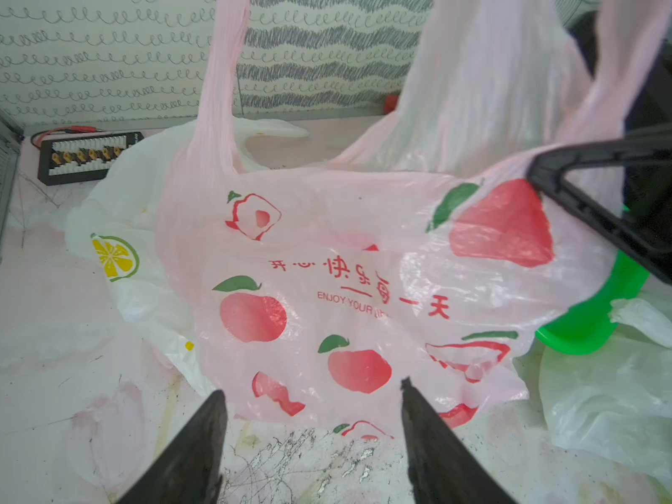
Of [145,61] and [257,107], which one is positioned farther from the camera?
[257,107]

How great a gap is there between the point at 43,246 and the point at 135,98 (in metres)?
0.259

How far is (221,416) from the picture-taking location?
0.090 metres

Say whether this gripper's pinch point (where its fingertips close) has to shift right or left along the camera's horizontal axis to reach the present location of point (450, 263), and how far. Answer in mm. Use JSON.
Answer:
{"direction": "right", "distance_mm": 69}

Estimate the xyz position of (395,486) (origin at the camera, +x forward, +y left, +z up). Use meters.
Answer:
(0.361, -0.072, -0.269)

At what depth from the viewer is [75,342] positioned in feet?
1.114

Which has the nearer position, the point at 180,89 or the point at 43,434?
the point at 43,434

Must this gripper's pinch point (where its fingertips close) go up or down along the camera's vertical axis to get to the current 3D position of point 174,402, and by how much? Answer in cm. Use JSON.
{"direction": "down", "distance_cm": 12.8}

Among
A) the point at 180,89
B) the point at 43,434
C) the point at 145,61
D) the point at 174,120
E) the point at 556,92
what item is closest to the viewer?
the point at 556,92

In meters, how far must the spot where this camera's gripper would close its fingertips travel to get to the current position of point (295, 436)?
0.312

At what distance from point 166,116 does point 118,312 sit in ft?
1.101

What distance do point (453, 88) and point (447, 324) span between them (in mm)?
120

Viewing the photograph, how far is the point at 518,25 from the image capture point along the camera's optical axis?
13.9cm

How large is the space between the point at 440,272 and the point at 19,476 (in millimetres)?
478

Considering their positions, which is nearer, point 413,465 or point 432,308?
point 413,465

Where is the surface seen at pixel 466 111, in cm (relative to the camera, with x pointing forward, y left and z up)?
(15.0, -6.7, 6.8)

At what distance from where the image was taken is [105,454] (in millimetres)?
311

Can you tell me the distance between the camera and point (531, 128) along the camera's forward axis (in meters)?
0.155

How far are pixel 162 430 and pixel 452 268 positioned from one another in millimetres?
374

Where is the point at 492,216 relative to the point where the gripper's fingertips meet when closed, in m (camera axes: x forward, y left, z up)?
(0.057, -0.088, 0.066)

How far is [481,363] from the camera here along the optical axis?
0.199 meters

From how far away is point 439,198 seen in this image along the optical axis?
0.148 m

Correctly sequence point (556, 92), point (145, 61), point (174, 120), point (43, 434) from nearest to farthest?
point (556, 92) < point (43, 434) < point (145, 61) < point (174, 120)

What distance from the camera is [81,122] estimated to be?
461 millimetres

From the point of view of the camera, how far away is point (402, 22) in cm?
45.3

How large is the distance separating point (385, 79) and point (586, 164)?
18.98 inches

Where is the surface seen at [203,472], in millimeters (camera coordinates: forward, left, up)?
(76, 37, -57)
